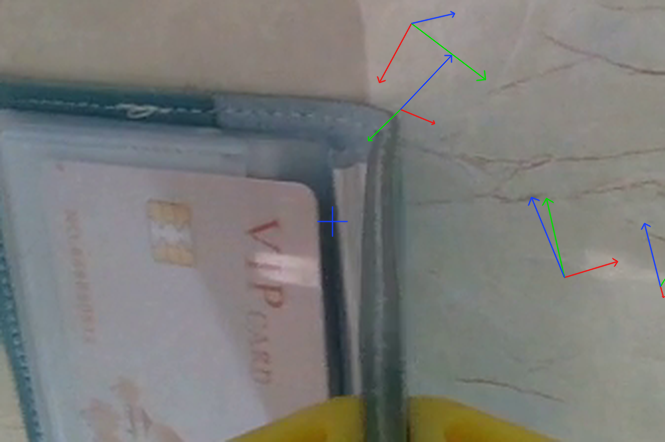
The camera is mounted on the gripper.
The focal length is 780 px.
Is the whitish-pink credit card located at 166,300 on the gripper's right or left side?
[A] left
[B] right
[A] left
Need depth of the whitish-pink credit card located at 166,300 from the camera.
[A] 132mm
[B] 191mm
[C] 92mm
[A] 132mm
